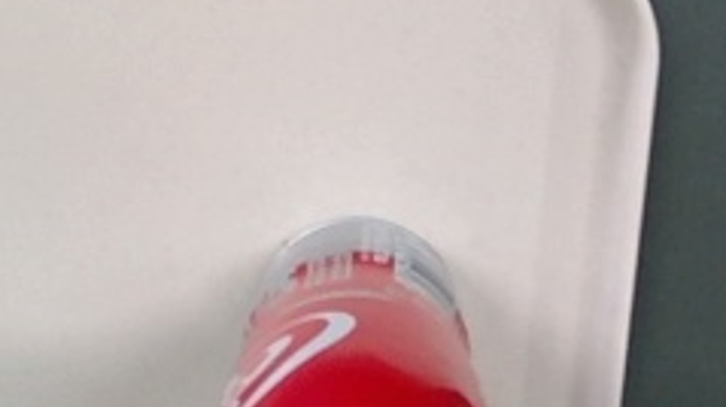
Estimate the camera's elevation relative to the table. It's 29.0 centimetres up.
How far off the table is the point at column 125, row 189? It's 0.0 centimetres up.
